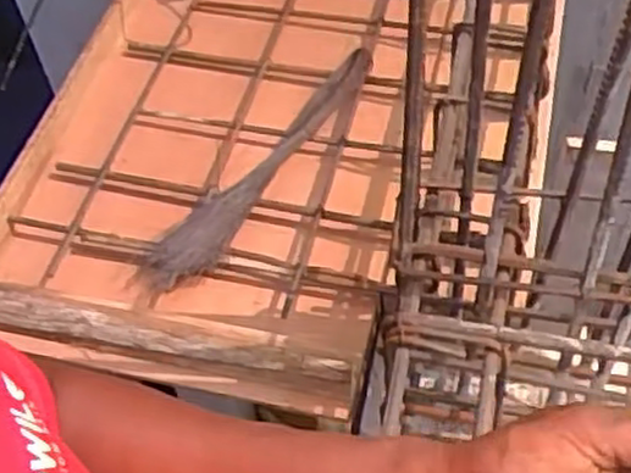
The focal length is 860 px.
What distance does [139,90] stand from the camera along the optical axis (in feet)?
4.601

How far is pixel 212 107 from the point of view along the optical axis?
1.367 m

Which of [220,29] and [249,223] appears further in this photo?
[220,29]

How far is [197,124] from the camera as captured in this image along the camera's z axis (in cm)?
134.9

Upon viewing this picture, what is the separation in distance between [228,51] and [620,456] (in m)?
1.190

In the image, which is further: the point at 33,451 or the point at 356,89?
the point at 356,89

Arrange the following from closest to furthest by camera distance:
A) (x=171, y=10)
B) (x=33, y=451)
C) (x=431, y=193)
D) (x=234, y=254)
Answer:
(x=33, y=451), (x=431, y=193), (x=234, y=254), (x=171, y=10)

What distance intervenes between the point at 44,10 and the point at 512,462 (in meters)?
2.111

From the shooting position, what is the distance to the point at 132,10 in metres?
1.560

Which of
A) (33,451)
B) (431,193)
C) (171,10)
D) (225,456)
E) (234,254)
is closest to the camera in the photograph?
(33,451)

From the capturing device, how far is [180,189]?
1.248 meters

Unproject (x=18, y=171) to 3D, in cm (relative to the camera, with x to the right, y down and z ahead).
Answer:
(-42.5, -9.4, 124.2)

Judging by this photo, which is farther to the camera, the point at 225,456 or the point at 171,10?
the point at 171,10

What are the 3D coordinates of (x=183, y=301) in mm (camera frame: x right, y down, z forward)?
(-176, 87, 1156)

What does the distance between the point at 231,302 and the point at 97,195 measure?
0.943ft

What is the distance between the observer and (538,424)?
1.232ft

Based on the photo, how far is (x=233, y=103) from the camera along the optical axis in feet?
4.534

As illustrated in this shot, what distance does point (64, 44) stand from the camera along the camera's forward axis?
2.243 metres

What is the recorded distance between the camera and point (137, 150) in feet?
4.314

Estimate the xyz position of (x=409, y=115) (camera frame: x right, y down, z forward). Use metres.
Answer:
(0.075, -0.097, 0.688)

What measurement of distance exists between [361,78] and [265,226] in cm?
27.4

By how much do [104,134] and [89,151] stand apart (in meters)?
0.040

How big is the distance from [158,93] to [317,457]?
3.490 ft
